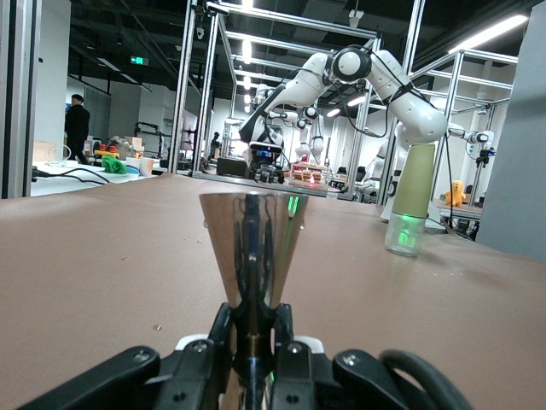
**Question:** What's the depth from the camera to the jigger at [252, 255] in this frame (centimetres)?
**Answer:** 12.1 centimetres

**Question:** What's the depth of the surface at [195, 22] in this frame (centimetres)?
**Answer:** 172.8 centimetres

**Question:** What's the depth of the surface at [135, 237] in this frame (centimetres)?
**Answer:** 52.3 centimetres

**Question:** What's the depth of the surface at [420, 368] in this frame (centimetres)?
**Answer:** 10.1 centimetres

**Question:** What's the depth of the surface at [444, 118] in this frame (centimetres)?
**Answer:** 97.8 centimetres

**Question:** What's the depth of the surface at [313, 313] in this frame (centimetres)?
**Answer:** 34.5 centimetres

